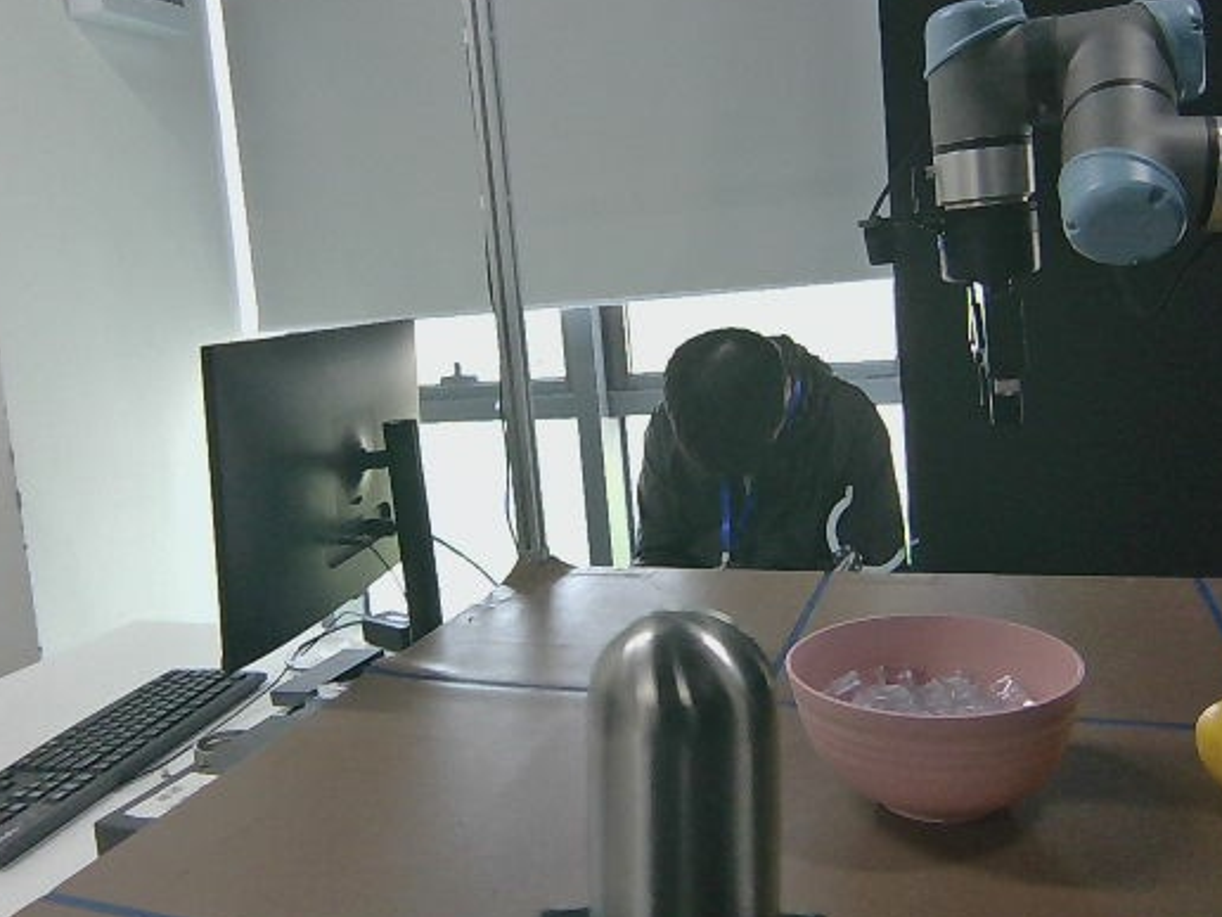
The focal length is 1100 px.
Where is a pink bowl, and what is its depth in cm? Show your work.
Position in the image: (934, 766)
Endpoints: (801, 719), (1073, 719)
Size in pixels = 1073 - 801 = 272 px
Real size ≈ 17.3 cm
Distance = focal length × real size / size in pixels = 1100 × 17.3 / 272 = 70.0 cm
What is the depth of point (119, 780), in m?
1.139
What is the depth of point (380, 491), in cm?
139.4
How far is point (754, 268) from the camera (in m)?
2.552
